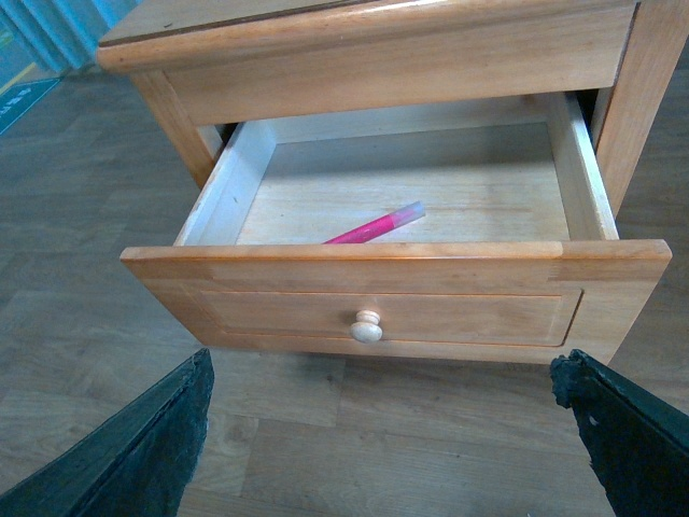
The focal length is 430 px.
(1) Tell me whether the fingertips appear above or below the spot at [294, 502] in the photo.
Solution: Above
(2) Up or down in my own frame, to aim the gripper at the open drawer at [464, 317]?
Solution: Down
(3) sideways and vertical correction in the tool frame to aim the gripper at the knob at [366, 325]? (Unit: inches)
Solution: Right by 0.3 inches, down by 5.1 inches
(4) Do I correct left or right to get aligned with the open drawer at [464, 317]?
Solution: Right
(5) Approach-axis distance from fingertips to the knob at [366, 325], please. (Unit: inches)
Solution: 6.9 inches
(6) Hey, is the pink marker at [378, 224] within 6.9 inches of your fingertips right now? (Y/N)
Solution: N
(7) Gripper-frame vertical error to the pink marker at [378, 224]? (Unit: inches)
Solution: Down by 4.3 inches
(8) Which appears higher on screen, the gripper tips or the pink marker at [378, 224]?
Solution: The pink marker at [378, 224]
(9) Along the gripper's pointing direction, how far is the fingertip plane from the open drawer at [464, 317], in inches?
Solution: 6.9 inches
